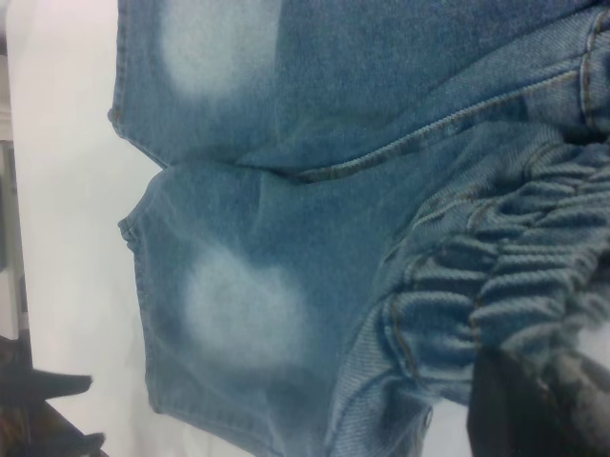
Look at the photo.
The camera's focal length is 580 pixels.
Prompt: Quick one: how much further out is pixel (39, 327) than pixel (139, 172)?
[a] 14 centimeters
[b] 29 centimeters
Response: b

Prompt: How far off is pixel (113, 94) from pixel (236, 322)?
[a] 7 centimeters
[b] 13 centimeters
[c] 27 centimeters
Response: c

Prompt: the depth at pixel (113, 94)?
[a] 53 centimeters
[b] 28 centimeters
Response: a

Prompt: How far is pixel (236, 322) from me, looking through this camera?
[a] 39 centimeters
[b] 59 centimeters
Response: a

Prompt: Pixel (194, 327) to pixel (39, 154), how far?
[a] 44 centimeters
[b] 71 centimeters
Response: a

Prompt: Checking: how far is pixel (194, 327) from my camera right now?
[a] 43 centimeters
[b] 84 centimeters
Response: a

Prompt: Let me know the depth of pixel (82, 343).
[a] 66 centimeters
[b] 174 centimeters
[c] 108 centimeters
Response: a

